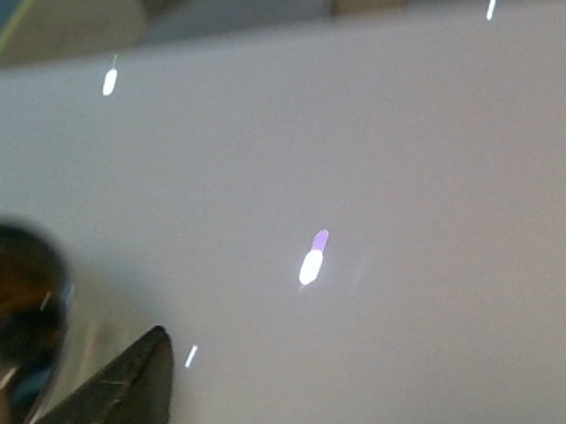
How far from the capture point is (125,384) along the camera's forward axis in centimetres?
8.6

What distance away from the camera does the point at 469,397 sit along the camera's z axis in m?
0.403

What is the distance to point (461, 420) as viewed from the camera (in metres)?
0.395

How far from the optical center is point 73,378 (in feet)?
1.214

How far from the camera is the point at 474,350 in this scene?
42.3cm

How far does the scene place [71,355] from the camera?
36.8cm
